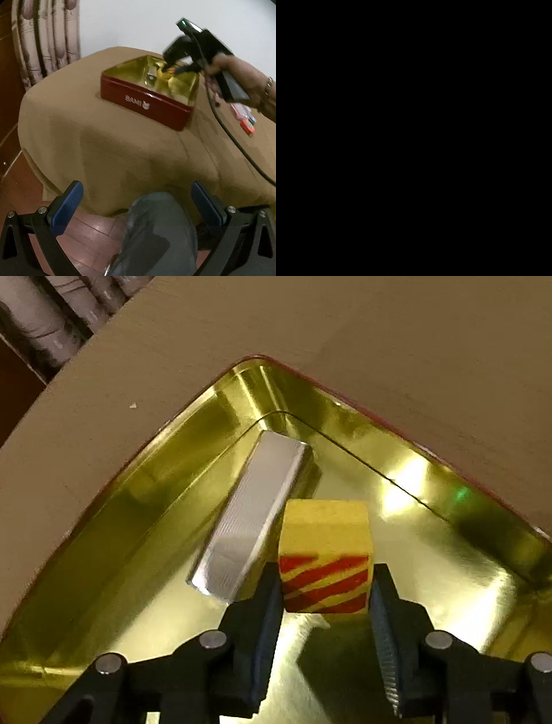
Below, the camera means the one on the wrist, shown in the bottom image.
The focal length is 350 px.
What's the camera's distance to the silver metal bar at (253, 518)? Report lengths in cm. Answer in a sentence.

From where the picture was taken, the silver metal bar at (253, 518) is about 16.1 centimetres away.

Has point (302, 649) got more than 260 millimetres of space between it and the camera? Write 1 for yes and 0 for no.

0

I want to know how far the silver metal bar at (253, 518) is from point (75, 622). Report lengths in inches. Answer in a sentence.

The distance separating the silver metal bar at (253, 518) and point (75, 622) is roughly 5.5 inches.

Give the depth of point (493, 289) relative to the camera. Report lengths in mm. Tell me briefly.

Measured from the camera, point (493, 289) is 181 millimetres away.

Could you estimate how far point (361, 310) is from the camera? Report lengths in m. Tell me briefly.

Point (361, 310) is at a depth of 0.205 metres.

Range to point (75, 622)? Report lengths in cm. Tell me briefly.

In camera coordinates, point (75, 622) has a depth of 18.7 centimetres.

